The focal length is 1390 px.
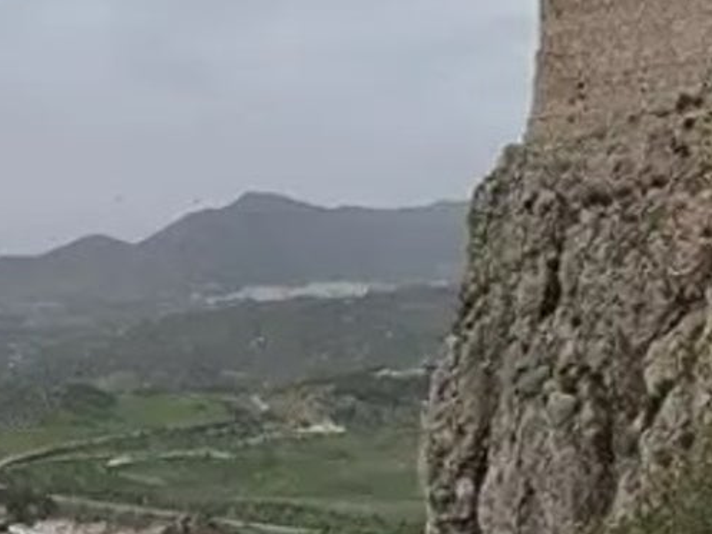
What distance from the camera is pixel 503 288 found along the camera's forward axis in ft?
66.7

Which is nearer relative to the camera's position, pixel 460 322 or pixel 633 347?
pixel 633 347

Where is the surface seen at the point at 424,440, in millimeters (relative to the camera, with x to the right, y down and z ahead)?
(1063, 2689, 21838)

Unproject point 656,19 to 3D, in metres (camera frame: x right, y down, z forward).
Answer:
(3.97, -3.28, 18.40)

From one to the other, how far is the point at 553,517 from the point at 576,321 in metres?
2.56

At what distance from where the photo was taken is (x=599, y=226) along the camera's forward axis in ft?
59.8

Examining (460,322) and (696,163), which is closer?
(696,163)

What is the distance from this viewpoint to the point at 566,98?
62.8ft

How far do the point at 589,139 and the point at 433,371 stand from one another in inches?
209

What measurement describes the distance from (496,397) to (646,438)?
5.04 m

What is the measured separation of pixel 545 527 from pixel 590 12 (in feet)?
22.7

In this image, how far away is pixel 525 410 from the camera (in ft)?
61.4

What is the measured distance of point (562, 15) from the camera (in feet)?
62.9

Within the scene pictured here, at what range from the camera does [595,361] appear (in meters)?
17.7

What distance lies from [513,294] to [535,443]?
103 inches

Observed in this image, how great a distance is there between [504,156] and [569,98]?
1.81m

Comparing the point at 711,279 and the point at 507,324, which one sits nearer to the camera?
the point at 711,279

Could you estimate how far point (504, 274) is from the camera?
20.4m

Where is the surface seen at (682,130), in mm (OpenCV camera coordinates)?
(4173, -1749, 17892)

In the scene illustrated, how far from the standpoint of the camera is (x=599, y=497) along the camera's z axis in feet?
56.1

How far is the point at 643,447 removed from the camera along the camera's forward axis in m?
15.5
